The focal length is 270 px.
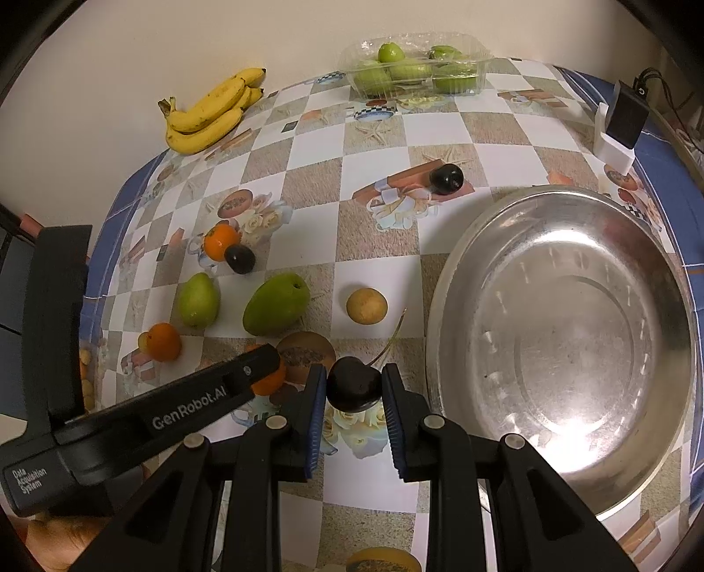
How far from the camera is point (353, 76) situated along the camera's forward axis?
0.250 m

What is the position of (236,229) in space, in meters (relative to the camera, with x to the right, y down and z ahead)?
(-0.122, -0.078, 0.263)

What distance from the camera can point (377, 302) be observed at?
171mm

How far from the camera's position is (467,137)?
21.6 centimetres

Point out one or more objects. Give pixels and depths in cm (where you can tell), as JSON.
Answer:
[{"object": "white stand", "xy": [614, 152]}, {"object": "thin stem", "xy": [390, 342], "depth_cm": 18.1}, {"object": "large round shiny steel bowl", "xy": [568, 467]}]

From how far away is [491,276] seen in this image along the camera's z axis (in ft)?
0.547

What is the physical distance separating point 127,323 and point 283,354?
0.931 ft

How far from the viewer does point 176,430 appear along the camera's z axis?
69 millimetres

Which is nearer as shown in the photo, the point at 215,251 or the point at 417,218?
the point at 417,218

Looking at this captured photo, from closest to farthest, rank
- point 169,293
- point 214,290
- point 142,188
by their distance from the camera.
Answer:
point 214,290, point 169,293, point 142,188

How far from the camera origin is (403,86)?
0.248m

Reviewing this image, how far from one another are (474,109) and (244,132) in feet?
1.097

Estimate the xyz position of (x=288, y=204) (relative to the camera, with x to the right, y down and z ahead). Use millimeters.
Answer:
(-61, -97, 250)

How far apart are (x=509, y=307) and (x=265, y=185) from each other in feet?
0.882

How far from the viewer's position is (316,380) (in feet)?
0.350

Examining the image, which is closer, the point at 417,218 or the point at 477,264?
the point at 477,264

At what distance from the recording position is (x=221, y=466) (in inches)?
2.45

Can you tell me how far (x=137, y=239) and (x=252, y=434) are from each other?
0.465m
